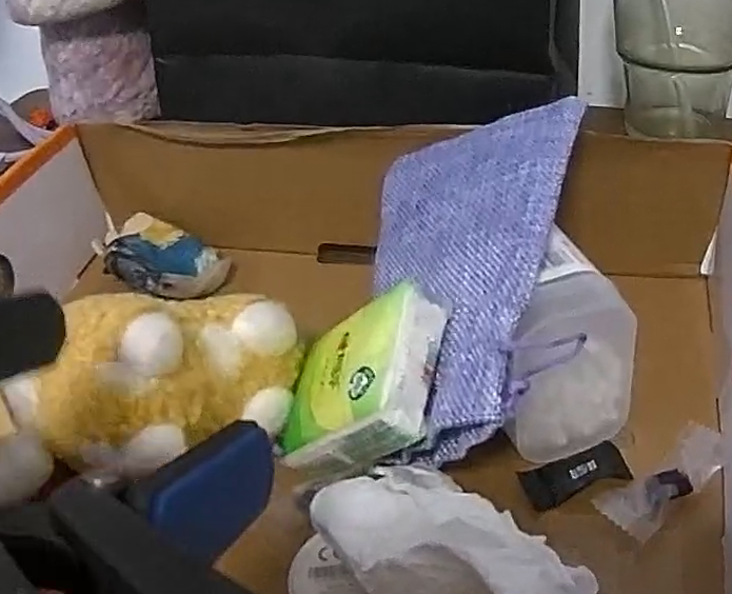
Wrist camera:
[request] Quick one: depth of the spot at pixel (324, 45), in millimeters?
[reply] About 427 millimeters.
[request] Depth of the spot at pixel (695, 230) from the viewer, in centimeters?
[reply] About 31.5 centimeters.
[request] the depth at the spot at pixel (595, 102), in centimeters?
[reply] About 49.0 centimeters.
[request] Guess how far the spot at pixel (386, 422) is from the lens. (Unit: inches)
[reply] About 8.7 inches.
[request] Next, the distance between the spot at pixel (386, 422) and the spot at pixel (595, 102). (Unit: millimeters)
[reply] About 347 millimeters.
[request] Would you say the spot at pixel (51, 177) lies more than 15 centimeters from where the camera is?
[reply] Yes.
